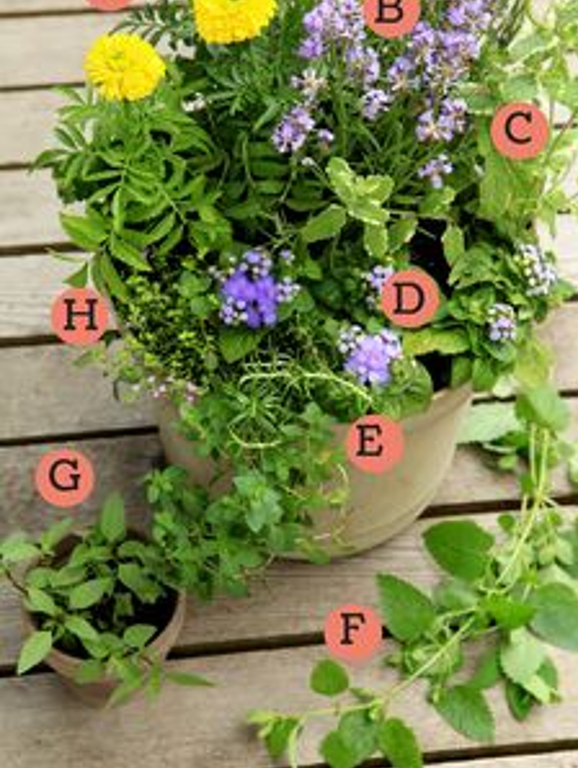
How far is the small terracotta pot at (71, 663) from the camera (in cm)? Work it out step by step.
Endpoints: (57, 545), (185, 616)
Actual size ≈ 14.0 cm
Apparent size = √((185 - 57)² + (616 - 545)²) = 146 px
Focal length ≈ 1700 px
Distance from the camera = focal length · actual size / apparent size = 1700 · 14.0 / 146 = 163.0 cm
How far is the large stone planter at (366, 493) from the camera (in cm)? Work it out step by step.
Endpoints: (156, 416), (471, 400)
Actual size ≈ 31.2 cm
Apparent size = √((471 - 156)² + (416 - 400)²) = 315 px
Distance from the camera = focal length · actual size / apparent size = 1700 · 31.2 / 315 = 168.4 cm
